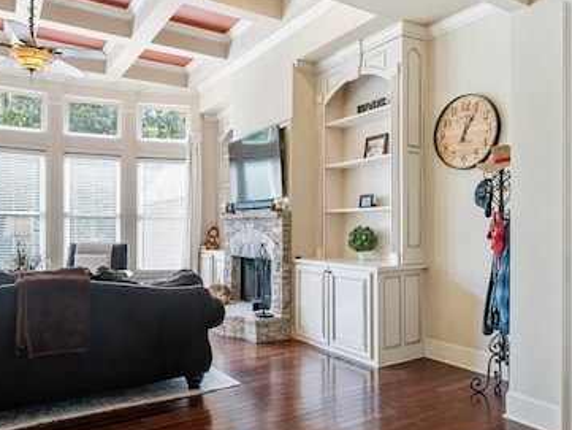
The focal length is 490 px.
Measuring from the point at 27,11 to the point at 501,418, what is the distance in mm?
6039

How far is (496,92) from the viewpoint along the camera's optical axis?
4163mm

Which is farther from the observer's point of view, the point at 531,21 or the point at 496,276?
the point at 496,276

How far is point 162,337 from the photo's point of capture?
3.76 meters

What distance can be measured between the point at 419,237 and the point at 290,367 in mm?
1758

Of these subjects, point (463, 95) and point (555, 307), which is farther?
point (463, 95)

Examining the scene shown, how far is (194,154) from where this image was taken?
27.5ft

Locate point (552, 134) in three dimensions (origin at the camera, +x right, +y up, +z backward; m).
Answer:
(1.69, 0.51, -3.01)

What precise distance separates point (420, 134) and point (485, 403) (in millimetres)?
2536

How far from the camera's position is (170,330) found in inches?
149

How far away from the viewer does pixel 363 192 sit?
5.49 meters

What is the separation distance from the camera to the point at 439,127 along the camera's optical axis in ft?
15.3

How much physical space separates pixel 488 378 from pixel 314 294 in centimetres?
197

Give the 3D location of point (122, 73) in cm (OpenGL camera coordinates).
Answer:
(-249, 216, -758)

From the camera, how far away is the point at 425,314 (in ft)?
15.6

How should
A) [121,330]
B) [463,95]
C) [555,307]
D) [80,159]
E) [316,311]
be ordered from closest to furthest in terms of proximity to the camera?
[555,307] → [121,330] → [463,95] → [316,311] → [80,159]

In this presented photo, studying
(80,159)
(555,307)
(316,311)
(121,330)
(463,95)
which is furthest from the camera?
(80,159)

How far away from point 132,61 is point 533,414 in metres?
6.42

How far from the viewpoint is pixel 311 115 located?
582 centimetres

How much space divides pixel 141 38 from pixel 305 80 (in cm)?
215

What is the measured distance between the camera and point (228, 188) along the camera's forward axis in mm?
8160

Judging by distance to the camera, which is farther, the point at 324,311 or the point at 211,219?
the point at 211,219

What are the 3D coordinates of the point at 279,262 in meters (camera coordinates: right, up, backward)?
(-0.07, -0.56, -5.66)
